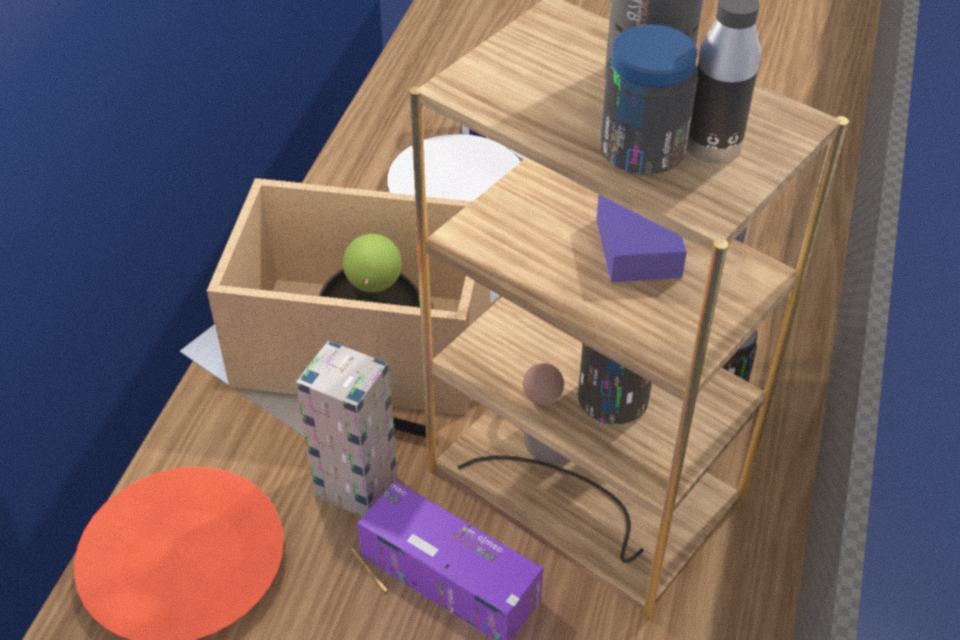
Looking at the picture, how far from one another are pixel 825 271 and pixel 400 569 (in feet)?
2.420

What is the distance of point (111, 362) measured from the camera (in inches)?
79.10

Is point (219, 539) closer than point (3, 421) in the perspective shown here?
Yes

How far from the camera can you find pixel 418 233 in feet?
3.817

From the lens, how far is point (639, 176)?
0.971 m

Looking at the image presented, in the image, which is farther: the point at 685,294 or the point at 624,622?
the point at 624,622

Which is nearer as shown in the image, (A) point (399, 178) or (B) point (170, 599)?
(B) point (170, 599)

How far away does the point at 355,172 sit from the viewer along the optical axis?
1.814 meters

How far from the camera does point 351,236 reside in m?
1.575

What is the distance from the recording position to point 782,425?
149.1 cm

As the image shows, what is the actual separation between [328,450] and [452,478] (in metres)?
0.167

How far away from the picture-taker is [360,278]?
1492 mm

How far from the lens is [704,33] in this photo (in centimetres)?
206.2

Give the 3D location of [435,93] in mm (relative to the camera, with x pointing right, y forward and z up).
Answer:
(-38, 1045, 193)

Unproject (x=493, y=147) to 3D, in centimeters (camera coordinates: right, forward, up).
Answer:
(2.0, 182.1, 25.6)

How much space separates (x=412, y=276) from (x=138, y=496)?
449mm

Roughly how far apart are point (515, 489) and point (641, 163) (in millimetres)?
561

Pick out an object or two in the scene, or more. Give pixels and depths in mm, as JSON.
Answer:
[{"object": "box", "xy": [348, 427], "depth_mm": 1282}, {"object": "jar", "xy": [648, 99], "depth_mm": 912}]
